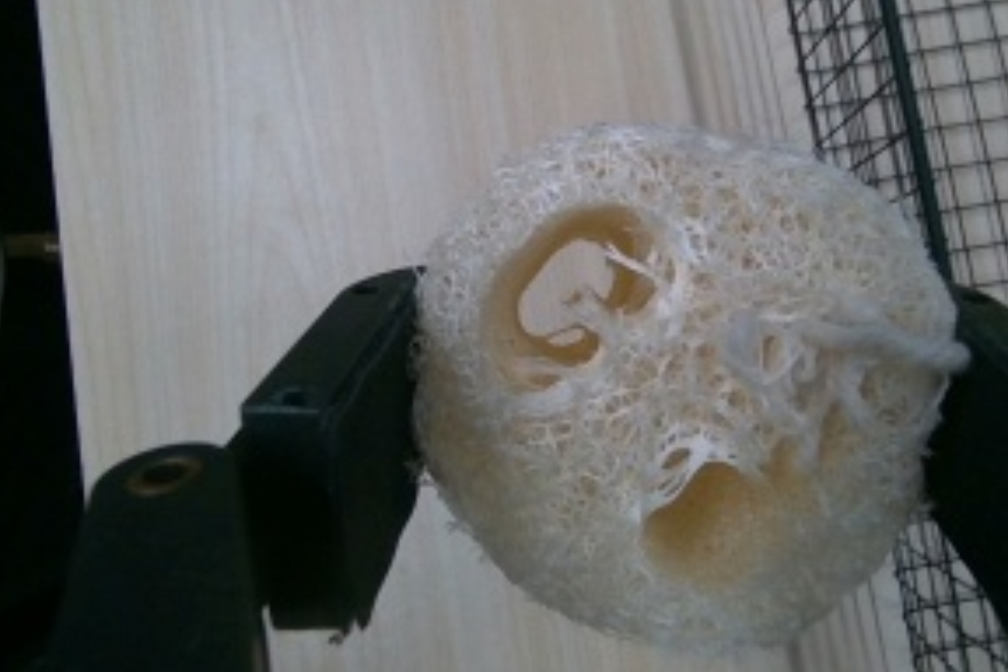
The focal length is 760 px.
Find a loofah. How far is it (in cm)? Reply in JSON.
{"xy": [673, 428], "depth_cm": 7.1}
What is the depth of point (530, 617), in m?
0.231
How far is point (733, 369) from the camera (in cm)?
6.9
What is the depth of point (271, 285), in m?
0.243
